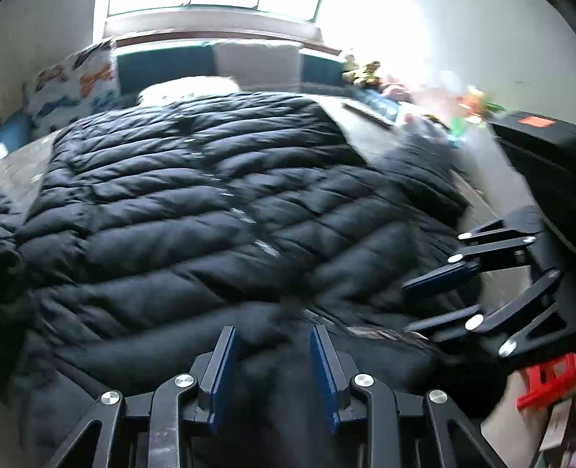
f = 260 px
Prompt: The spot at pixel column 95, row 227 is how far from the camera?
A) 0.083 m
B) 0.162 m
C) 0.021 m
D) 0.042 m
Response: B

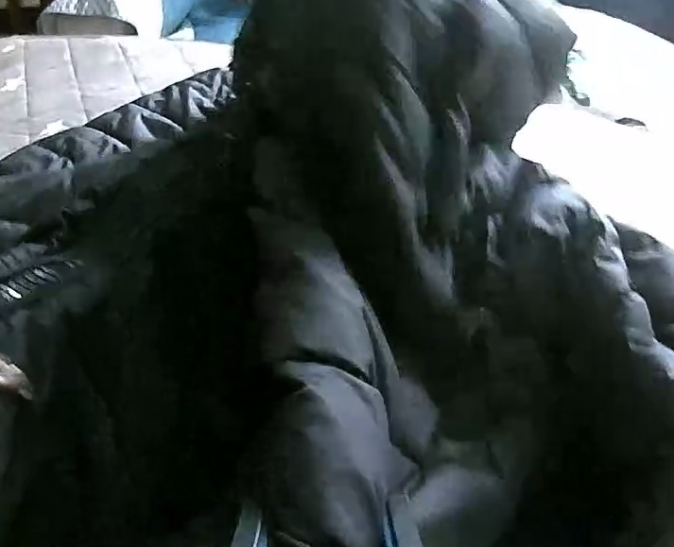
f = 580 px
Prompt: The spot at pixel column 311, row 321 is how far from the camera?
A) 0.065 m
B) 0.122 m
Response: B

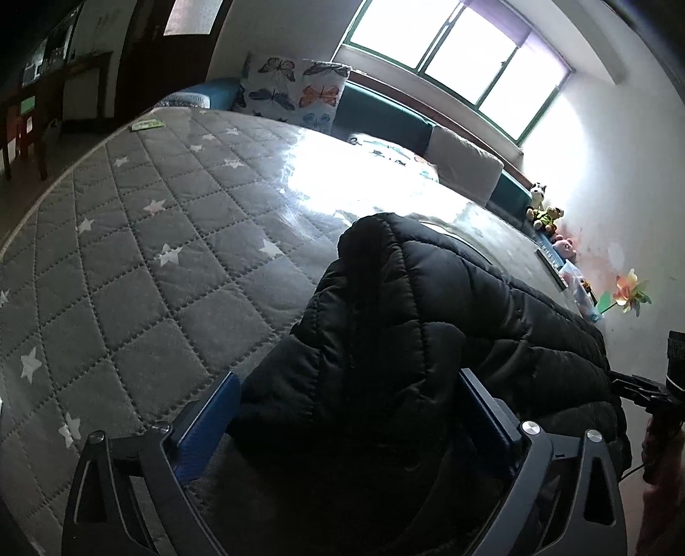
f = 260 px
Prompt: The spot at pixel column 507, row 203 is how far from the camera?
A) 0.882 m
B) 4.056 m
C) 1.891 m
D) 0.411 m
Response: C

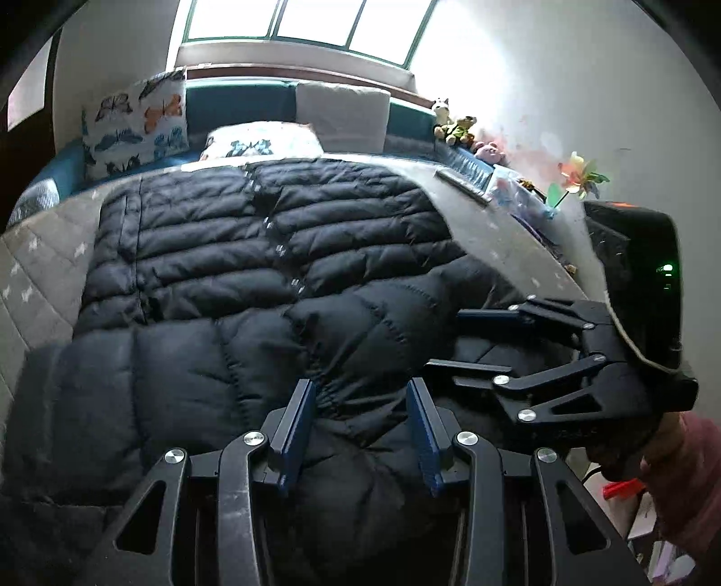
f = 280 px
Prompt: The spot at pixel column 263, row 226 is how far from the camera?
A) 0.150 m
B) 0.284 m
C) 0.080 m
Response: B

